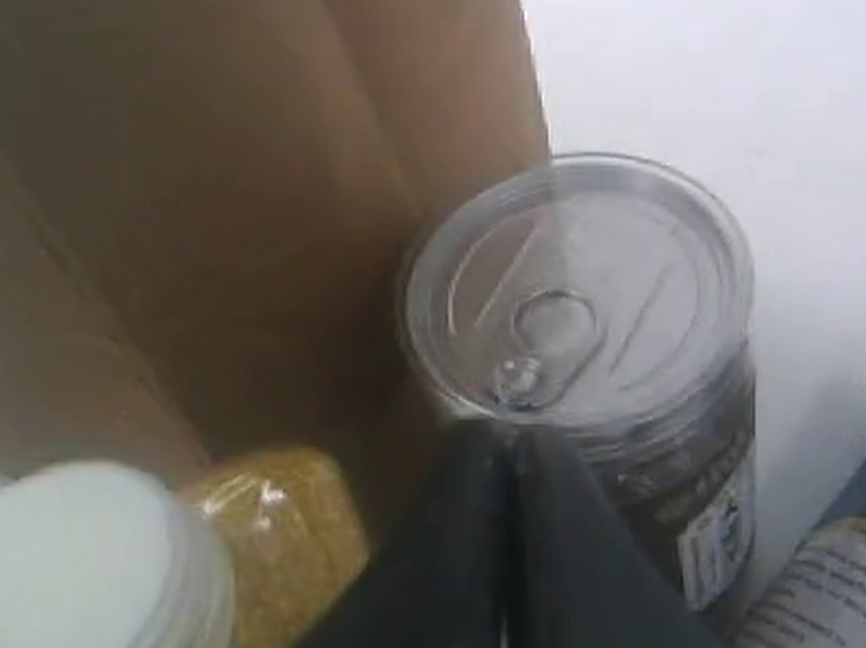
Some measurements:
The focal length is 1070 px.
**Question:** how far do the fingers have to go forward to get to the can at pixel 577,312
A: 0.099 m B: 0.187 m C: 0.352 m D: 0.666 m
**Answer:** A

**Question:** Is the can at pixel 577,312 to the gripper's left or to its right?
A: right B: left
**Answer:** A

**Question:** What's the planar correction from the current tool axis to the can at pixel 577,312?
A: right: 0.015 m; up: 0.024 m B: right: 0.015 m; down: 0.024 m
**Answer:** B

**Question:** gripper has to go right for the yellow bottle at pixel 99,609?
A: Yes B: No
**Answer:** B

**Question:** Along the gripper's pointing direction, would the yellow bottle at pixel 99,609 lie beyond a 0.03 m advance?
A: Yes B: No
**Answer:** B

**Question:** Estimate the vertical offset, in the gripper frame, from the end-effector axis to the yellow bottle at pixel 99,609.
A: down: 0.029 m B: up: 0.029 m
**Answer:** A

